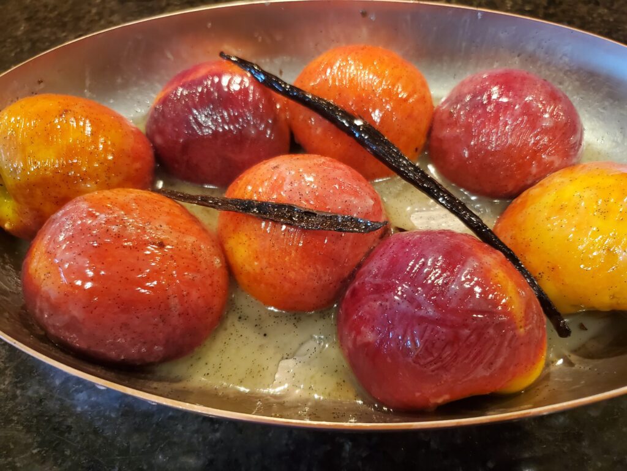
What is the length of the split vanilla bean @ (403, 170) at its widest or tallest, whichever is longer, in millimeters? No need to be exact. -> 155 millimetres
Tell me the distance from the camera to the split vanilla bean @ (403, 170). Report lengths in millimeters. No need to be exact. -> 213 millimetres
